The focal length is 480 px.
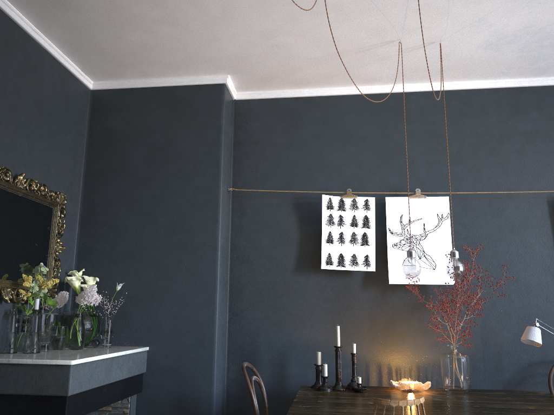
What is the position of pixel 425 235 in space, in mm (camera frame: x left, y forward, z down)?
(-1079, 3486, 147)

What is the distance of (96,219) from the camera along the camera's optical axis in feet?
11.8

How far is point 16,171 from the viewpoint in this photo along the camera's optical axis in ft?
9.61

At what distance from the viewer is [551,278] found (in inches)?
134

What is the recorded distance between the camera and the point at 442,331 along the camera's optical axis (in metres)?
3.19

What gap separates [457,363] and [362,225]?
3.71ft

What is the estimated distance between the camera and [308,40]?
3199mm

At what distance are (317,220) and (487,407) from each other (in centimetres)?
171

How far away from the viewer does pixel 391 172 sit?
12.2ft

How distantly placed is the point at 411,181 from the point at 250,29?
1633mm

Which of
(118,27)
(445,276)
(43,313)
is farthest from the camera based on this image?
(445,276)

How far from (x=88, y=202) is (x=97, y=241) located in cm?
32

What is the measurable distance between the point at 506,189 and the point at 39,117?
10.9ft

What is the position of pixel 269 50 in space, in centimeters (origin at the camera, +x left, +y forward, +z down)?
(5, 333, -114)

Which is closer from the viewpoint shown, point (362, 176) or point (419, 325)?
point (419, 325)

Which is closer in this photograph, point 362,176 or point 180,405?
point 180,405

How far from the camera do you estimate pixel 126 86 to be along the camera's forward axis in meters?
3.78

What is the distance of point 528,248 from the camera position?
3.47 m

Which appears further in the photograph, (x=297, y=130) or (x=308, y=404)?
(x=297, y=130)

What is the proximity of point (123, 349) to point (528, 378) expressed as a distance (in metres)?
2.75

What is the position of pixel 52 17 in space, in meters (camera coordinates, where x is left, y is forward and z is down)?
(1.39, 2.98, -1.23)

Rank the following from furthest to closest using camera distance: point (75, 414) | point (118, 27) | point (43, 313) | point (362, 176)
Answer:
point (362, 176), point (118, 27), point (43, 313), point (75, 414)

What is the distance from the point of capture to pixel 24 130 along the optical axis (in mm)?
3006
